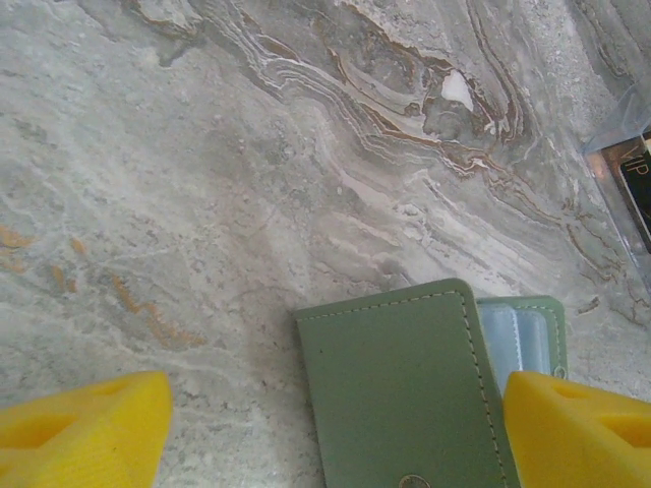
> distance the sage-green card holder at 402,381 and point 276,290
roughly 52 millimeters
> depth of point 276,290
roughly 138 millimeters
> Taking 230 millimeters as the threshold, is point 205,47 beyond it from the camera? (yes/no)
no
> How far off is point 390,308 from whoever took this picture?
roughly 111 millimeters
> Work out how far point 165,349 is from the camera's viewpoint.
roughly 118 millimeters
